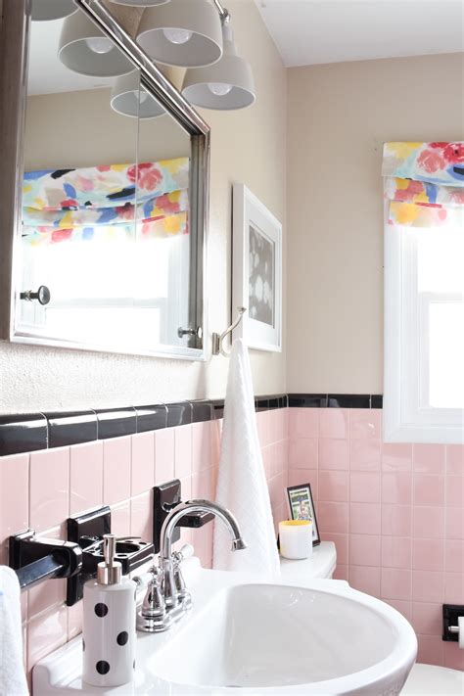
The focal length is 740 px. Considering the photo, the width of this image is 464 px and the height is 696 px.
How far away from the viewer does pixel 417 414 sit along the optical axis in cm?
270

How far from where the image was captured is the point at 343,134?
2812 millimetres

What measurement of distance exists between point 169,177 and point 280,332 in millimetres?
1126

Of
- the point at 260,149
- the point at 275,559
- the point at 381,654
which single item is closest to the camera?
the point at 381,654

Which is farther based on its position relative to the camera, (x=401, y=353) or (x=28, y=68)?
(x=401, y=353)

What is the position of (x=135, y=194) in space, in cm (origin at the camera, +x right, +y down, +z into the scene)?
(-18, -29, 137)

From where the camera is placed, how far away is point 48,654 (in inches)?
40.6

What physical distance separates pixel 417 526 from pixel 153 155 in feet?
5.82

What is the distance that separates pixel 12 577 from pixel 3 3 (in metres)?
0.74

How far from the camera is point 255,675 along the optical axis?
4.35 feet

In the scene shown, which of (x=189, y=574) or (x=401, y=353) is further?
(x=401, y=353)

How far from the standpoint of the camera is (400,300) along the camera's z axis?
2.72 metres

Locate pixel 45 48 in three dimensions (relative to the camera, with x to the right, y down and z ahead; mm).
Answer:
(-269, -431, 1060)

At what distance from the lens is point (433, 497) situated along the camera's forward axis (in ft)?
8.71

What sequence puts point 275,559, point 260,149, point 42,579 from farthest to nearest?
point 260,149 → point 275,559 → point 42,579

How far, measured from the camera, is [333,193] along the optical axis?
2809 millimetres

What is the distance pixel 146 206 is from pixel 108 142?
0.18 m

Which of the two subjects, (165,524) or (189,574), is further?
(189,574)

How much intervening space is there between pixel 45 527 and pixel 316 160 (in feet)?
7.01

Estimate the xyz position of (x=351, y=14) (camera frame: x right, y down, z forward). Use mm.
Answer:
(400, -1113, 2453)

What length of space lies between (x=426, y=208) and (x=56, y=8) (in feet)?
6.10

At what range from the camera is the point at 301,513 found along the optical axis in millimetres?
2551

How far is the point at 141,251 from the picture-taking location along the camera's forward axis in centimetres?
141
